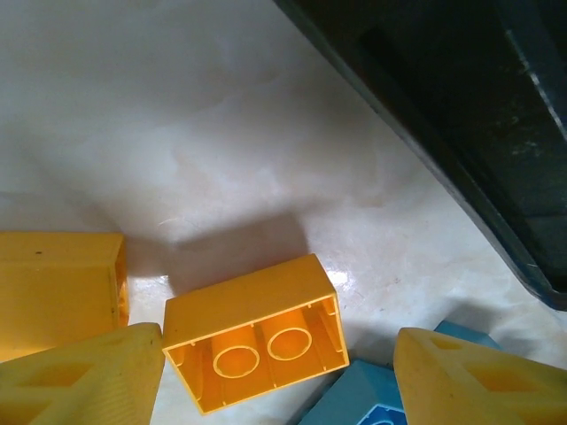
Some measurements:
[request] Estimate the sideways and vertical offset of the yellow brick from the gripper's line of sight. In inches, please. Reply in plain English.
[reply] 0.3 inches left and 0.1 inches down, then it's aligned.
